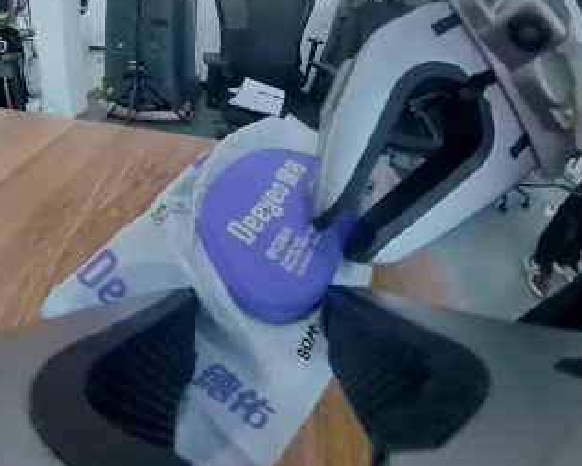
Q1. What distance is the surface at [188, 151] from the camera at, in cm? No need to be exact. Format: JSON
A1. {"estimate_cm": 21}

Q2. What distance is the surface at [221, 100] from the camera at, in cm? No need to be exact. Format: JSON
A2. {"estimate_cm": 109}

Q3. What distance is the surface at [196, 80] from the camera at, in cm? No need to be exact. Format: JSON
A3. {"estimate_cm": 181}

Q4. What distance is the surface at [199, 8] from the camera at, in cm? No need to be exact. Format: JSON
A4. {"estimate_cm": 158}

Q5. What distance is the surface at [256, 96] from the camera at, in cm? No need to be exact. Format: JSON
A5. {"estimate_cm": 118}

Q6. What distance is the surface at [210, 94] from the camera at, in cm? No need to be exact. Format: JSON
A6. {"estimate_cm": 113}

